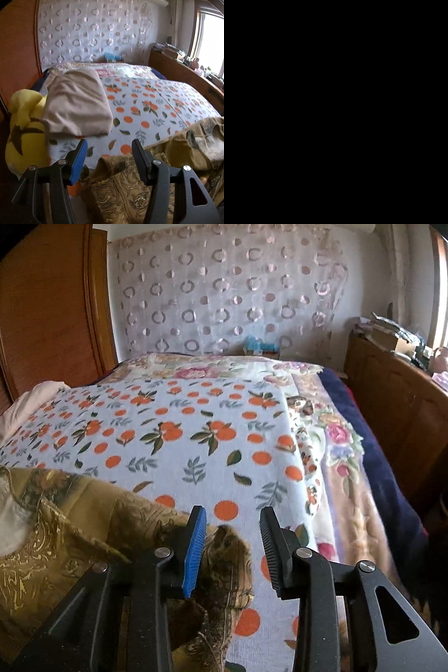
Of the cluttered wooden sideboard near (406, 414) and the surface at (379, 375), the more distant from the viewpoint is the surface at (379, 375).
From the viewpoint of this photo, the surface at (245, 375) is one hundred fifteen centimetres away.
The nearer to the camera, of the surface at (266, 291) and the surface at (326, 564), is the surface at (326, 564).
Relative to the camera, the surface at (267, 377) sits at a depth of one hundred twelve centimetres.
